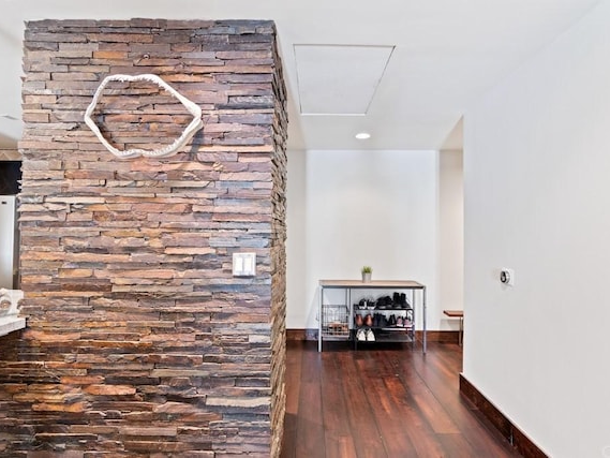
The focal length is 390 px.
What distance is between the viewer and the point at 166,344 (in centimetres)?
188

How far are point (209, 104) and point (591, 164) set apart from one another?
1802mm

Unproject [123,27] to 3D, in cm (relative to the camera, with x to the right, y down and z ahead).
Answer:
(-89, -100, 192)

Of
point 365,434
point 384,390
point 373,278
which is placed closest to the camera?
point 365,434

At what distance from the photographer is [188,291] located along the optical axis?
188 centimetres

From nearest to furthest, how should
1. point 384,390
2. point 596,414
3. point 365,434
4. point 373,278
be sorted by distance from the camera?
point 596,414
point 365,434
point 384,390
point 373,278

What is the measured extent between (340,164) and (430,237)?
4.63 feet

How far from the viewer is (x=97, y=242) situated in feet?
6.24

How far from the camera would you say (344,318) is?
15.1 feet

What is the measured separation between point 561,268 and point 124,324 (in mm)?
2184

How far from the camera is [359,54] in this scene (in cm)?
220

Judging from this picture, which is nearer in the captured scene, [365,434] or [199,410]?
[199,410]

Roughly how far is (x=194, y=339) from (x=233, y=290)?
11.9 inches

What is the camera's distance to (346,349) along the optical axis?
14.1 feet

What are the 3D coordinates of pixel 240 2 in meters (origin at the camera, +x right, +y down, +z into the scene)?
(-0.29, -1.02, 1.75)

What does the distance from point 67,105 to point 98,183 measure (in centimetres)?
42

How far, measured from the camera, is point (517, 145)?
2.33m

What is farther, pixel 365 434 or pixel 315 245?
pixel 315 245

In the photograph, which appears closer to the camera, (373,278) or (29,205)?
(29,205)

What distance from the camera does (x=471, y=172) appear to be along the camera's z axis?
2.99 m

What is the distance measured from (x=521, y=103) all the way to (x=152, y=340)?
245cm

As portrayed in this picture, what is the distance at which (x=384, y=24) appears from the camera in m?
1.89

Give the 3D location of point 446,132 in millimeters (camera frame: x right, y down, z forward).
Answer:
(1436, -978, 3872)
